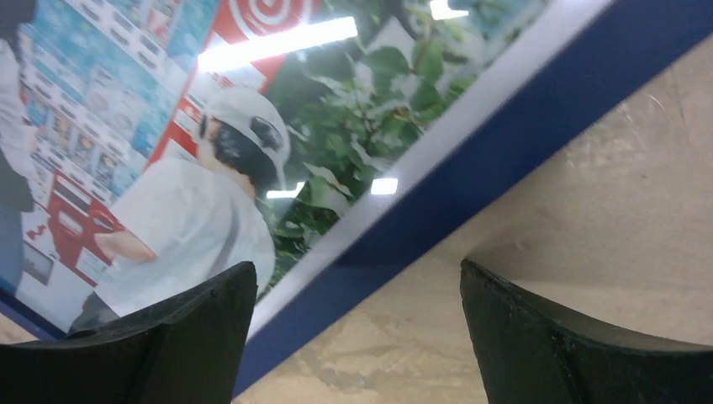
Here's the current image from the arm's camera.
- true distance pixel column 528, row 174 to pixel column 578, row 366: 7.4 cm
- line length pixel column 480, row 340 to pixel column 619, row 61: 9.2 cm
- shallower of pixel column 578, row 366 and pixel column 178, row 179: pixel column 578, row 366
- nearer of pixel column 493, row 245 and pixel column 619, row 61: pixel column 619, row 61
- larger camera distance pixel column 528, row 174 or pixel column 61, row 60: pixel column 61, row 60
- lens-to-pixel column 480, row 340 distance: 11.8 cm
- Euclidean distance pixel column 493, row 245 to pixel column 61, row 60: 18.7 cm
